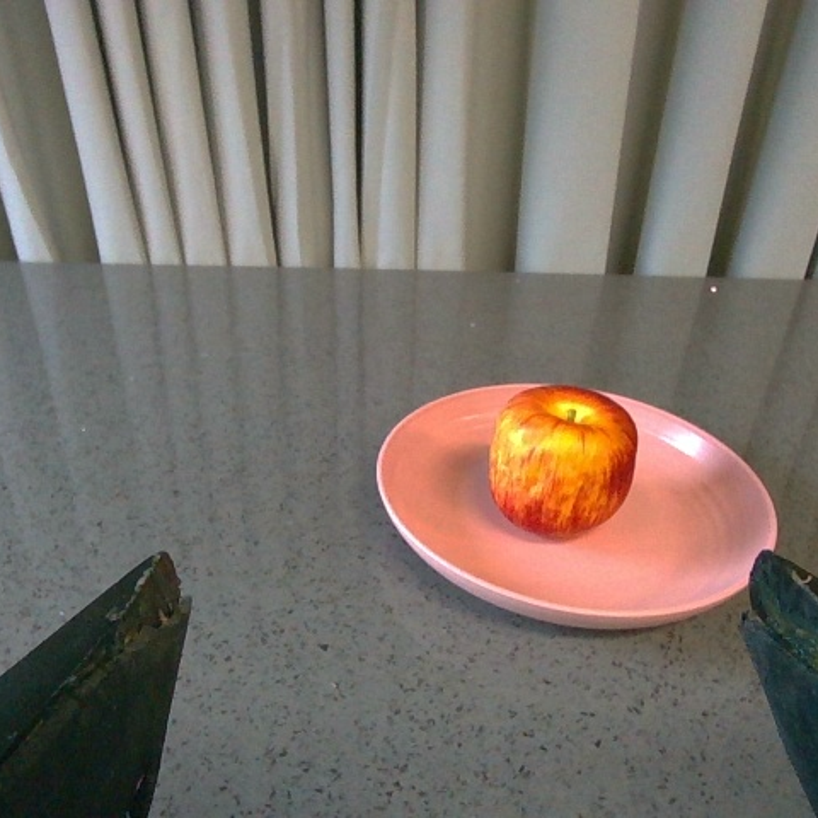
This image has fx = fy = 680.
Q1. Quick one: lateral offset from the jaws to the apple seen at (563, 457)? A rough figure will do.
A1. 7 cm to the right.

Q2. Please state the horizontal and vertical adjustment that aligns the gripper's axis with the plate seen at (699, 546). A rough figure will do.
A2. 14 cm to the right / 15 cm down.

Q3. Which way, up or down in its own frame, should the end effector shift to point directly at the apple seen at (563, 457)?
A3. Down.

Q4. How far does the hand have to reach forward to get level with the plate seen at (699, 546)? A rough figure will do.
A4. 18 cm.

